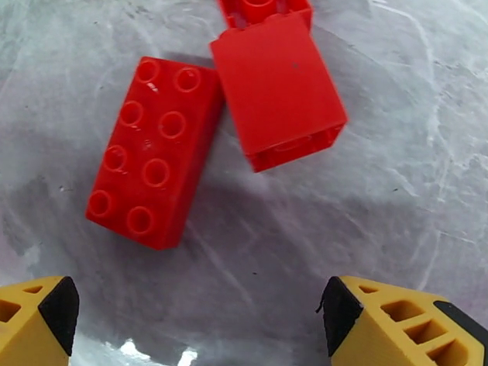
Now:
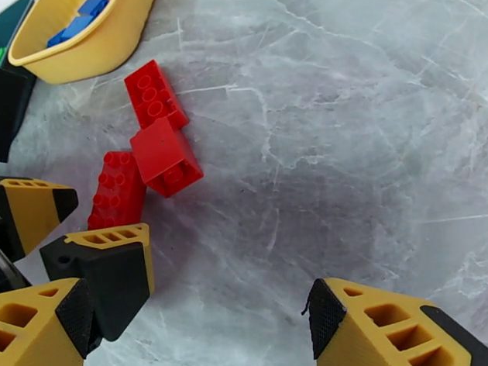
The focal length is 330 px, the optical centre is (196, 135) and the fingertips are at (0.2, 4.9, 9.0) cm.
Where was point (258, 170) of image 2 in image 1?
[421, 159]
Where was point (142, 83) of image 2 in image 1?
out of view
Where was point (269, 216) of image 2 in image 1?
[426, 242]
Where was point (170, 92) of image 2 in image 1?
out of view
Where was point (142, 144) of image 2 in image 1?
[240, 61]
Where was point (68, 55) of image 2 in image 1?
out of view
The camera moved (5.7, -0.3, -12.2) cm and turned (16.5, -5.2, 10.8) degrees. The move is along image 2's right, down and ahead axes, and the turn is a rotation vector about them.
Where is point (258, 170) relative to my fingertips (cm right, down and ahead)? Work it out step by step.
In image 1: (421, 159)
Lens distortion: too large to triangulate
Depth ≈ 21.1 cm
Right of the camera = (x - centre x) * depth / focal length = (258 - 196) * 21.1 / 330 = 4.0 cm
Down from the camera = (y - centre y) * depth / focal length = (170 - 135) * 21.1 / 330 = 2.2 cm
Offset = (right, down, depth) - fingertips = (4.0, 2.2, 21.1) - (0.2, 4.9, 9.0) = (3.8, -2.7, 12.1) cm
Is that point where the fingertips would close? no
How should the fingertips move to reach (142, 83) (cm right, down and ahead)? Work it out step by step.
In image 1: out of view, so can't triangulate
Depth ≈ 26.5 cm
Right of the camera = (x - centre x) * depth / focal length = (142 - 196) * 26.5 / 330 = -4.3 cm
Down from the camera = (y - centre y) * depth / focal length = (83 - 135) * 26.5 / 330 = -4.2 cm
Offset = (right, down, depth) - fingertips = (-4.3, -4.2, 26.5) - (0.2, 4.9, 9.0) = (-4.5, -9.1, 17.5) cm
Is that point where the fingertips would close? no
